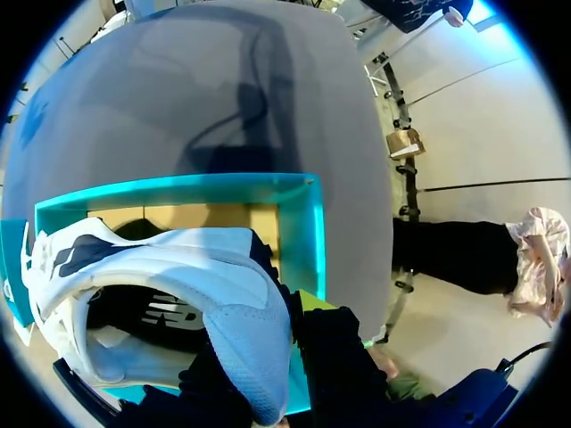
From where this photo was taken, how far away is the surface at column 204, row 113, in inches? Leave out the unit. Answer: 10.2
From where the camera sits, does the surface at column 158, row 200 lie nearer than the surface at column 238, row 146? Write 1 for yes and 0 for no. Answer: 1
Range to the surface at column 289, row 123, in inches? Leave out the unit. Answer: 11.5
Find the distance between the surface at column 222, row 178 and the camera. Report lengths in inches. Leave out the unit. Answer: 5.3
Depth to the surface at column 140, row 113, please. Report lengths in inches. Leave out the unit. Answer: 8.9
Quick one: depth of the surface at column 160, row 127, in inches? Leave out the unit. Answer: 9.5
